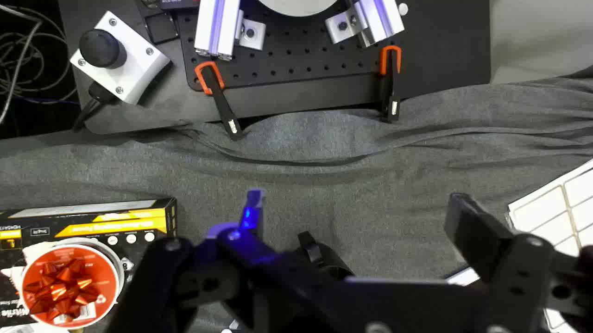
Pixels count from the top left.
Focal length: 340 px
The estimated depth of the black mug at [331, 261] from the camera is 0.42 m.
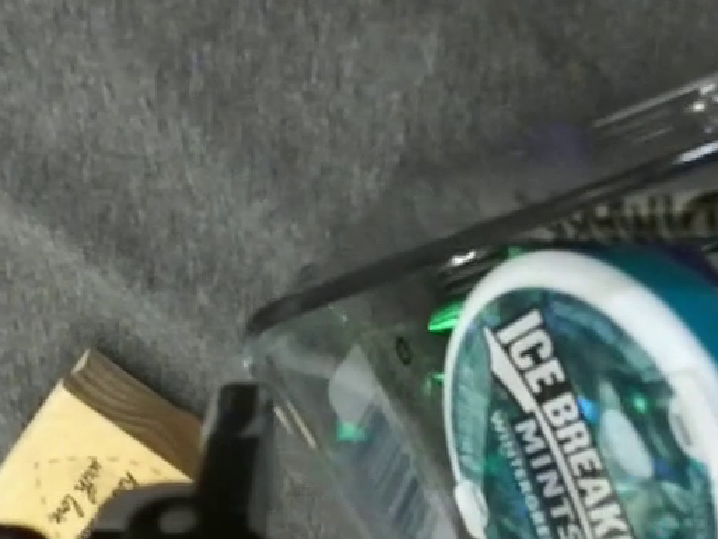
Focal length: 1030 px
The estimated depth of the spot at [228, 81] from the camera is 0.23 m.
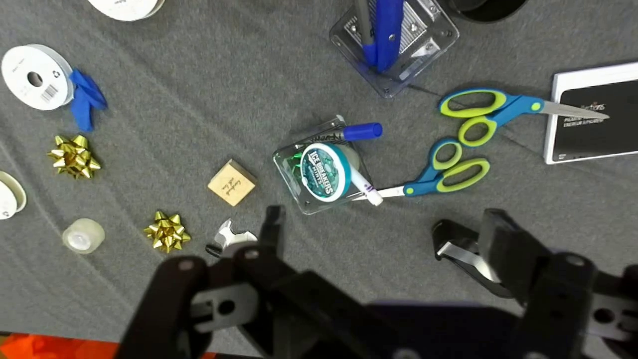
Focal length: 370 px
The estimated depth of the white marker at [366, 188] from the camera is 0.46 m.
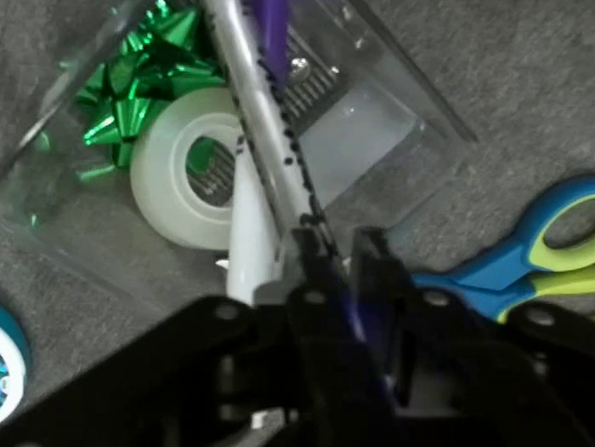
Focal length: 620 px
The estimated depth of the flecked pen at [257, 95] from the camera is 0.18 m.
